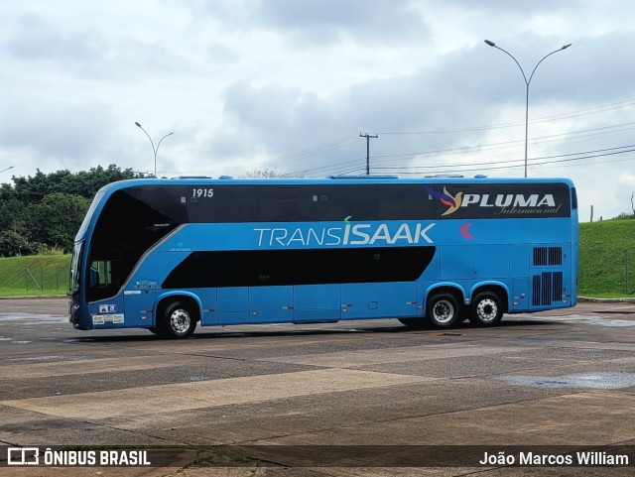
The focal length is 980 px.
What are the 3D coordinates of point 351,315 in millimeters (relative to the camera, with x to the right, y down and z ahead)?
(870, 1968, 24953)

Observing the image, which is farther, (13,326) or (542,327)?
(13,326)

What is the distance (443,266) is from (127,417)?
52.9ft

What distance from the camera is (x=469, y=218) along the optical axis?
85.3 feet

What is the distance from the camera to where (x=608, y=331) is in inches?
922

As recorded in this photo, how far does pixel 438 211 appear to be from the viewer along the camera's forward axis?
84.3ft

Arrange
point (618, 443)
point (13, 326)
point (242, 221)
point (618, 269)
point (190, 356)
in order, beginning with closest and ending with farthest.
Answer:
point (618, 443) < point (190, 356) < point (242, 221) < point (13, 326) < point (618, 269)

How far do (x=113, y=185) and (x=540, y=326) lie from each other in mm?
11604

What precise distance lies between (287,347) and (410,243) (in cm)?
639

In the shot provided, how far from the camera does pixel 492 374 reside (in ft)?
47.2

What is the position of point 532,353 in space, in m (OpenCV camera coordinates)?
(3.88, 2.08, 17.72)

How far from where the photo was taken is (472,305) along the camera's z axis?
2630 centimetres

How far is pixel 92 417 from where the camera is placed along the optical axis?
1073 cm

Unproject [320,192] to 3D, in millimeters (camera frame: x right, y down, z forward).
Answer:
(88, -1158, 24891)

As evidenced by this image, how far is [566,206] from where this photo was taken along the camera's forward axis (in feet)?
87.7

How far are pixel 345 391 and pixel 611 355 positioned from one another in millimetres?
6555

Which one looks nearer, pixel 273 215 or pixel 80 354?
pixel 80 354

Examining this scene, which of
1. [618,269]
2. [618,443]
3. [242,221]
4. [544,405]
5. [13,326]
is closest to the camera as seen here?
[618,443]

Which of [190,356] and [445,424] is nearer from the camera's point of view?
[445,424]

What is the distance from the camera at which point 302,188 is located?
24.7 meters

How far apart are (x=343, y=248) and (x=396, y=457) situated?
1676 centimetres

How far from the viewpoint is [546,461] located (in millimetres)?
7969

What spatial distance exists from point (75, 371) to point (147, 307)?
7.68m
